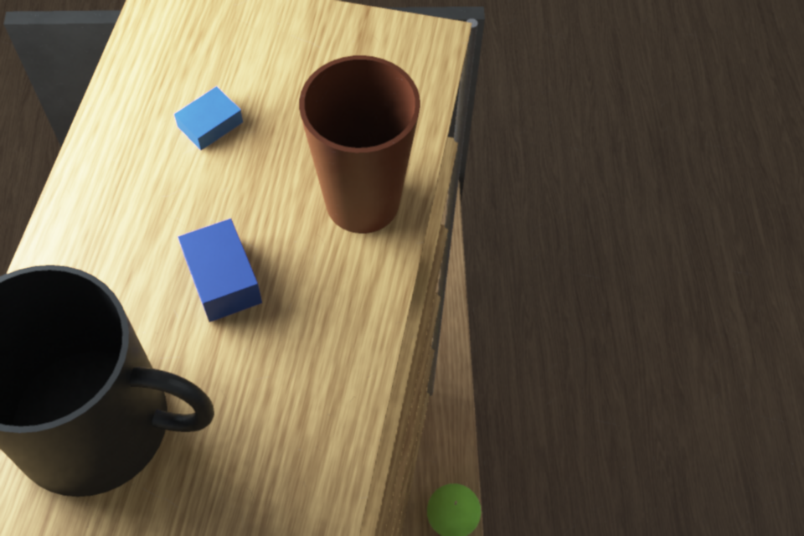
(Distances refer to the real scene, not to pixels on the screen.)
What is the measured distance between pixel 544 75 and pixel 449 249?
1902 mm

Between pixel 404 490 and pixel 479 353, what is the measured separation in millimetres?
1286

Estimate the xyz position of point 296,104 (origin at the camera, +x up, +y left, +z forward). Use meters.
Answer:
(0.111, 0.072, 0.702)

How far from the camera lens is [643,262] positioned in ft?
8.360

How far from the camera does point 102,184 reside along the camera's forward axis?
66.8 cm

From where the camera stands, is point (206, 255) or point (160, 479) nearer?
point (160, 479)

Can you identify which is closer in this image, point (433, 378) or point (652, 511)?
point (433, 378)

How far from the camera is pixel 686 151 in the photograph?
106.74 inches

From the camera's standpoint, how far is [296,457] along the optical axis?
0.583m

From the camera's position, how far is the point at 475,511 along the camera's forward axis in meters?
1.238

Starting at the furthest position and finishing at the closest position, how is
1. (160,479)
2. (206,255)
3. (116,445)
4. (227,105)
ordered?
(227,105)
(206,255)
(160,479)
(116,445)

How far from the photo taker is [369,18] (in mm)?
739

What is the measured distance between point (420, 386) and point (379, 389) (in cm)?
45.9

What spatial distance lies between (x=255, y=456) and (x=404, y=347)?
0.693ft

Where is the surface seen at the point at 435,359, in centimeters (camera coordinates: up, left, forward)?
(-11.2, -4.1, 125.9)

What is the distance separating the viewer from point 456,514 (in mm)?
1228

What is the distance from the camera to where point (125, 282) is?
63.4cm
